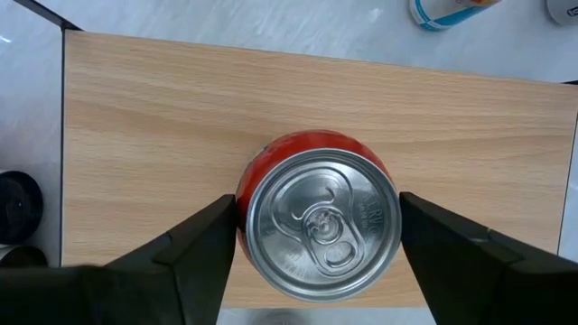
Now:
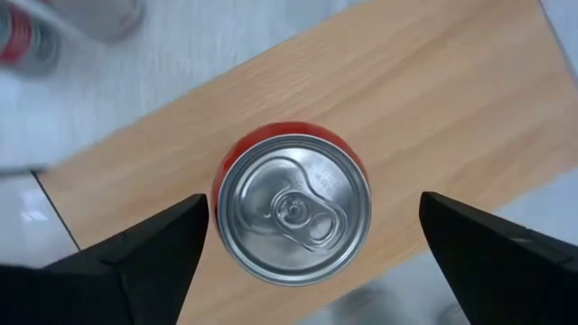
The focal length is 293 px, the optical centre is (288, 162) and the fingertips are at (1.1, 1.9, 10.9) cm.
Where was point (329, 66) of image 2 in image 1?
[389, 107]
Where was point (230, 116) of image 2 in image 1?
[277, 94]
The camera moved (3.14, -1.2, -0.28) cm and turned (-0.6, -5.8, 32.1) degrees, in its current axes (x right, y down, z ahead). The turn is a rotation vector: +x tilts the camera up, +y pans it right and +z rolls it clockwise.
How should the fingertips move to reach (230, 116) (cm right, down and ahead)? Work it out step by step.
In image 1: (277, 94)
Lens distortion: small
With the camera's turn undone = (277, 94) rotated by (0.6, 5.8, -32.1) degrees = (270, 99)
Parallax in x = 270 - 230 = 40 px
Pixels from centre = 270 - 288 = -18 px
Depth = (focal length × move right - pixels from centre × move ahead) / parallax = (293 × 3.14 - (-18) × (-0.28)) / 40 = (920.02 - 5.04) / 40 = 914.98 / 40 = 22.9 cm
Right of the camera = (x - centre x) × depth / focal length = (230 - 288) × 22.9 / 293 = -4.5 cm
Down from the camera = (y - centre y) × depth / focal length = (116 - 162) × 22.9 / 293 = -3.6 cm
From the fingertips = (right, down, depth) - fingertips = (-4.5, -3.6, 22.9) - (1.1, 1.9, 10.9) = (-5.6, -5.5, 12.0) cm
Between the fingers? no
